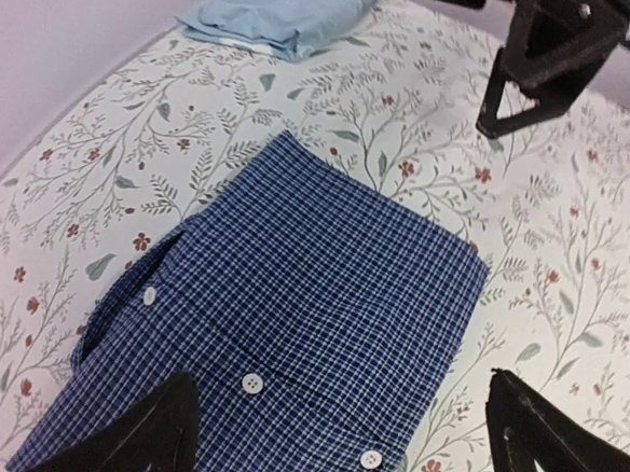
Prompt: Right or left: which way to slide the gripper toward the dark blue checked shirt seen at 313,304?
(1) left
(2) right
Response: 1

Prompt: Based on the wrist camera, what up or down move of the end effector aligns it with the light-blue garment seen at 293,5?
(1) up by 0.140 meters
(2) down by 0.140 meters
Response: 1

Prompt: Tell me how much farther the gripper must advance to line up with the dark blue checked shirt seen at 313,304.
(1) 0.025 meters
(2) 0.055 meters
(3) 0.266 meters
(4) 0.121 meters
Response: 4

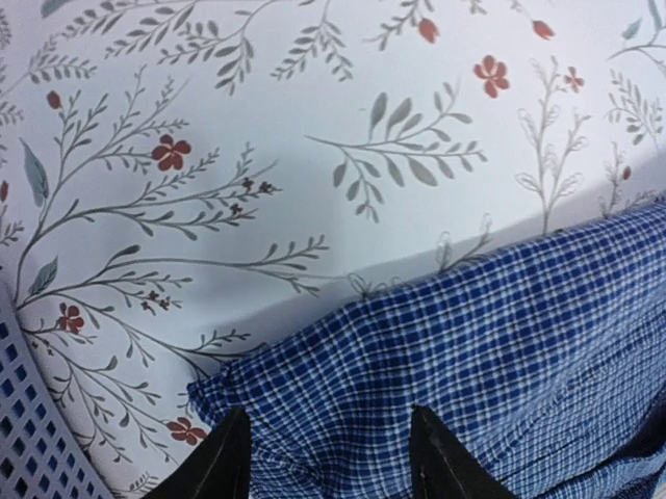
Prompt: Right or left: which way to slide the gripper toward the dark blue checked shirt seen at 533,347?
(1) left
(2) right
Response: 2

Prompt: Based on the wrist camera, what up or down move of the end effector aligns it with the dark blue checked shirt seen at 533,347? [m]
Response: Up by 0.003 meters

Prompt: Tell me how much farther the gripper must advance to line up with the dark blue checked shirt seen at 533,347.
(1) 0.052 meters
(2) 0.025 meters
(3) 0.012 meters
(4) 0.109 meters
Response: 2

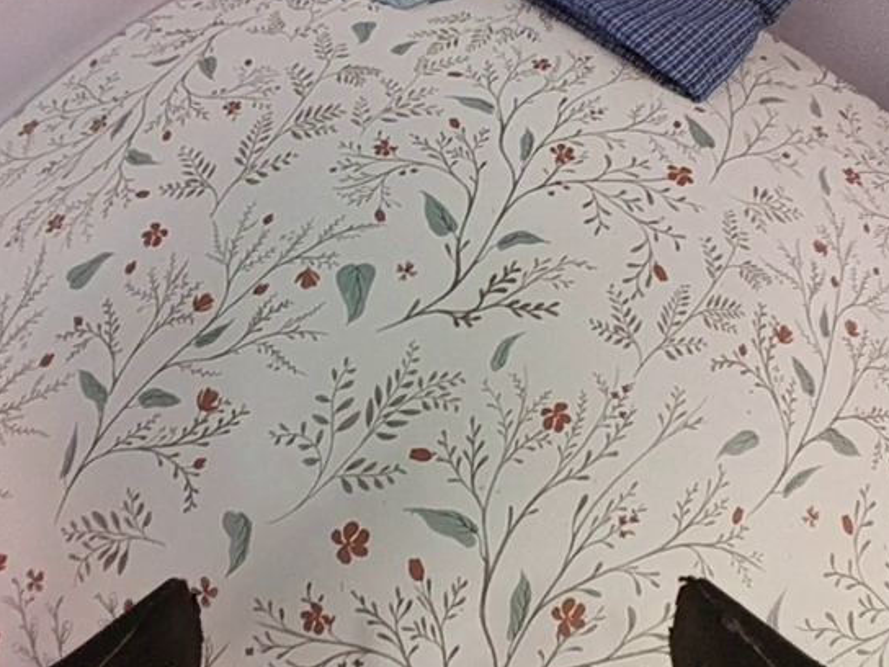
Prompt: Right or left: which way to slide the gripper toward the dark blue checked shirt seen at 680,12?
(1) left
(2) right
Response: 2

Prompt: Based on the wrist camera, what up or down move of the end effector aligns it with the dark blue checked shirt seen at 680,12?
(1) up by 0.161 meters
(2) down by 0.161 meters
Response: 1

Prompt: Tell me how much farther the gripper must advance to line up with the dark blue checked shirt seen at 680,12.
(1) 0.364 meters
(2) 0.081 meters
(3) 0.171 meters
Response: 1

